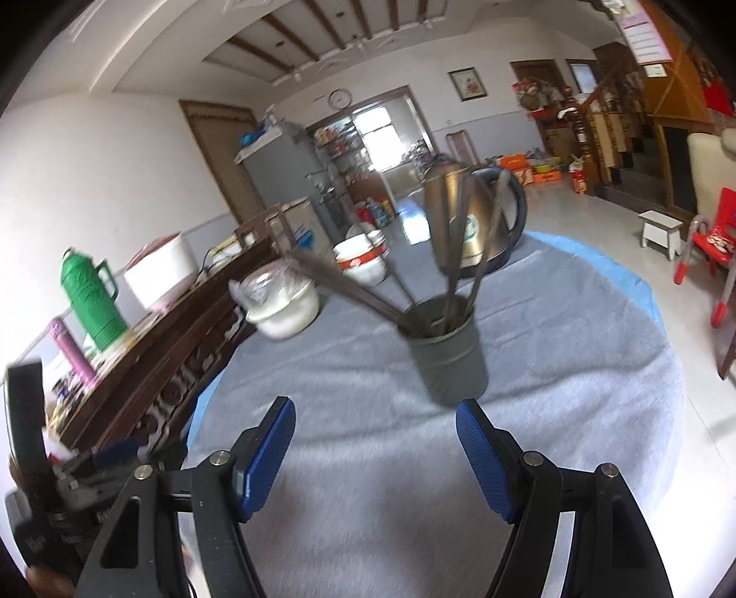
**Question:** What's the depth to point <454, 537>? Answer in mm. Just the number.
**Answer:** 160

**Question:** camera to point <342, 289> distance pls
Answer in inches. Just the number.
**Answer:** 10.0

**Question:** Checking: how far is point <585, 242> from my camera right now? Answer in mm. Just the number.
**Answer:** 1546

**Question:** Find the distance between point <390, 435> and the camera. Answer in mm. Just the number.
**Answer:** 286

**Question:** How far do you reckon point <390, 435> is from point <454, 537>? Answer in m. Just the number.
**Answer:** 0.140

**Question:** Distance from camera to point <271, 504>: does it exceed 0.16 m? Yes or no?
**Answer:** yes

